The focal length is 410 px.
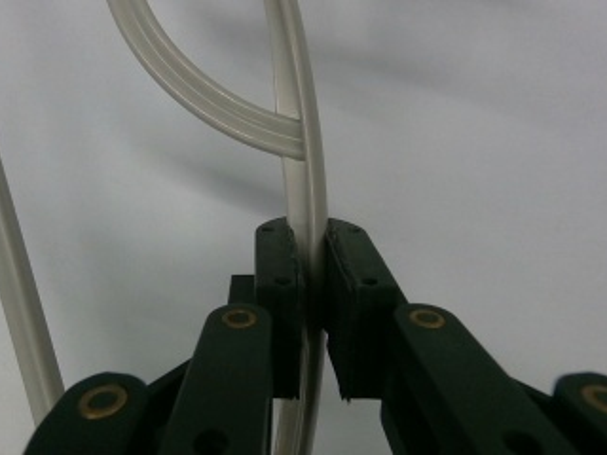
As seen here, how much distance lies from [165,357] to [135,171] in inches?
2.77

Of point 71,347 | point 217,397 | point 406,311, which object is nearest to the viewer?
point 217,397

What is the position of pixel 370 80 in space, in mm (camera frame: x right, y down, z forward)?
(26, -57, 161)

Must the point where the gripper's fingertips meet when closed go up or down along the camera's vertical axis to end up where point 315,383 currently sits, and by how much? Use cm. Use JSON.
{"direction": "down", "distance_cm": 2.8}

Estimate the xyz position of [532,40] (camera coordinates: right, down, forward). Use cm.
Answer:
(8.8, -7.3, 16.7)

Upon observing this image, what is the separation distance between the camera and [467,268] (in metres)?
0.157

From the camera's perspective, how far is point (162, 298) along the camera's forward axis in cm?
14.9

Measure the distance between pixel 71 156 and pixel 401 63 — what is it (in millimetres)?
132

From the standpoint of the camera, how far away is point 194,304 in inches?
5.87

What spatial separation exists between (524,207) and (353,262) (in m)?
0.108

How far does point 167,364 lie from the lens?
5.78 inches

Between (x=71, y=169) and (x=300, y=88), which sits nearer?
(x=300, y=88)

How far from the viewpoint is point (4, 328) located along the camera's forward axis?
14.4cm

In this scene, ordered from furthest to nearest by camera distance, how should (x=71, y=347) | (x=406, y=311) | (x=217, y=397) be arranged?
1. (x=71, y=347)
2. (x=406, y=311)
3. (x=217, y=397)

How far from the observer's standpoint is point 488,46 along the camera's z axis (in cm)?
16.5

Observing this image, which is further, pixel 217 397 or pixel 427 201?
pixel 427 201

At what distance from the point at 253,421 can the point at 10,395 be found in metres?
0.143

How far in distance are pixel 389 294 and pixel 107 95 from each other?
136 millimetres

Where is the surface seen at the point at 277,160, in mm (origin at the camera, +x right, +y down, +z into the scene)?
(-10, -26, 157)

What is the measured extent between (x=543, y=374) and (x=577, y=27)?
5.24 inches

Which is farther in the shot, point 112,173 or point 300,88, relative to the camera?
point 112,173

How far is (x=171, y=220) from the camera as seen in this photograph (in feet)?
0.497

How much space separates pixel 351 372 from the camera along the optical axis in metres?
0.078

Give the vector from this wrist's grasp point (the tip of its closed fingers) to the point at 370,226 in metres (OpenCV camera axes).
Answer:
(0.025, -0.007, 0.044)

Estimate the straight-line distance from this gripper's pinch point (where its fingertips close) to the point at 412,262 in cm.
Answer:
6.0

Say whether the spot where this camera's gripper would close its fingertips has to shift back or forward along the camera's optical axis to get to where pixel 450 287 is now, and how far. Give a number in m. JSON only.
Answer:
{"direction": "forward", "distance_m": 0.044}

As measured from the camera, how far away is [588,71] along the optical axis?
167 mm
